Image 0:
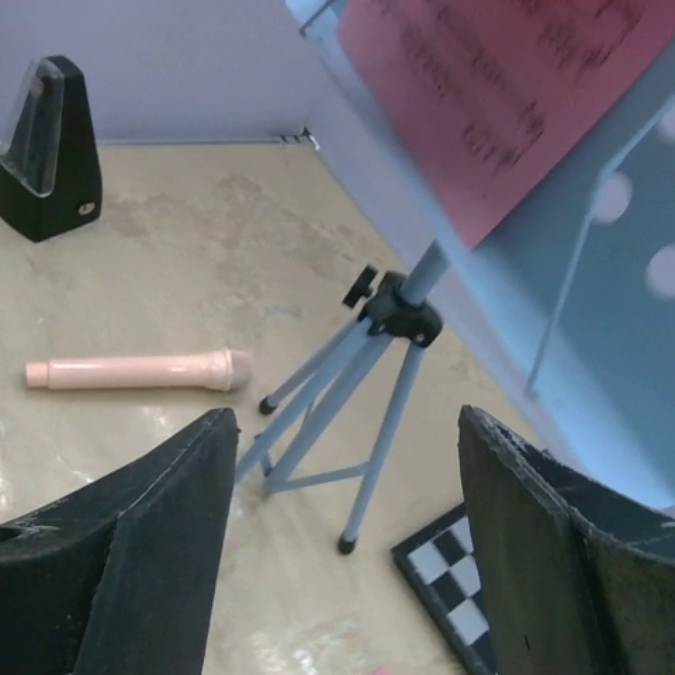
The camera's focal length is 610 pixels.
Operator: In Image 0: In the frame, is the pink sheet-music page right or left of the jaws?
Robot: Right.
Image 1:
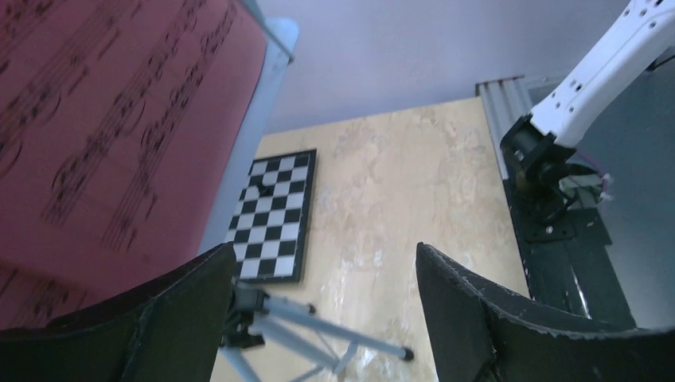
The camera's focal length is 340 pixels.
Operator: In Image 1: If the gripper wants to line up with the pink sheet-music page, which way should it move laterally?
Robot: Left.
